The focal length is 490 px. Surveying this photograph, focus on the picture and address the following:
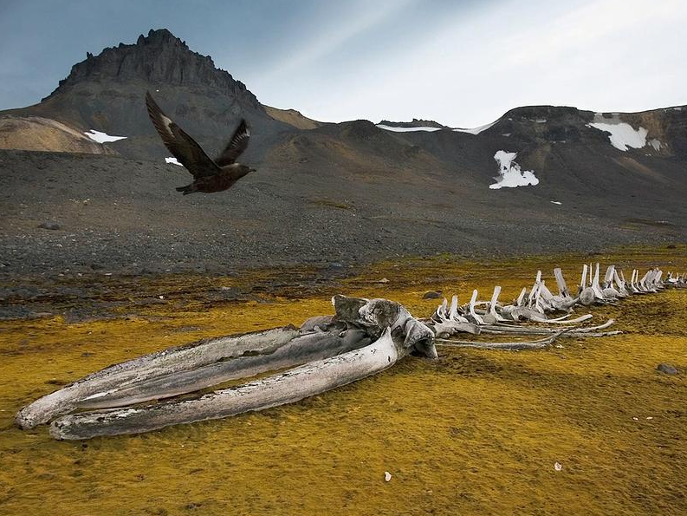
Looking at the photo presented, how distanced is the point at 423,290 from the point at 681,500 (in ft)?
36.2

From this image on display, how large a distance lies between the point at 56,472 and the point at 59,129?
199 ft

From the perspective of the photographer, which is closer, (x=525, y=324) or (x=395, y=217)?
(x=525, y=324)

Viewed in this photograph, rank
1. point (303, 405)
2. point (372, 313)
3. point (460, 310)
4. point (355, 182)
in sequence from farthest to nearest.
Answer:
point (355, 182)
point (460, 310)
point (372, 313)
point (303, 405)

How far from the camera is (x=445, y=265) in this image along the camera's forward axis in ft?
71.3

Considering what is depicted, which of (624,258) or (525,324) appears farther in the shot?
(624,258)

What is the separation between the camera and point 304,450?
3378 millimetres

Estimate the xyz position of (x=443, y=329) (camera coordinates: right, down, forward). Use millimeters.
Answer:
(1307, 940, 6310)

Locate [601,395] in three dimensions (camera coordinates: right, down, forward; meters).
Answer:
(2.41, 1.28, 4.43)

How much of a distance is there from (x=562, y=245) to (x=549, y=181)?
41.5 meters

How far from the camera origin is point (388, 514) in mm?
2581

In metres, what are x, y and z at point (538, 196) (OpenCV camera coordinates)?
(24.71, -7.78, 60.55)

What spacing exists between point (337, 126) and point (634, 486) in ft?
263

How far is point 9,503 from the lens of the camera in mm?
2684

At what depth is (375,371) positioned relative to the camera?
487 cm

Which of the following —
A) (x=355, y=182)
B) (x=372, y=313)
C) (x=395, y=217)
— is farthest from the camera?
(x=355, y=182)

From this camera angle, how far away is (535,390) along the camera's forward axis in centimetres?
460

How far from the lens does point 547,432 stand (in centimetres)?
364

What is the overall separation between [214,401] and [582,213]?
180ft

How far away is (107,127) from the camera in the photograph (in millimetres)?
69884

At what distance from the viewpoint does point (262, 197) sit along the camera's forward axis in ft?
119

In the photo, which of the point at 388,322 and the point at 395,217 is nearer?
the point at 388,322

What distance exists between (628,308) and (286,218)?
23.9 metres
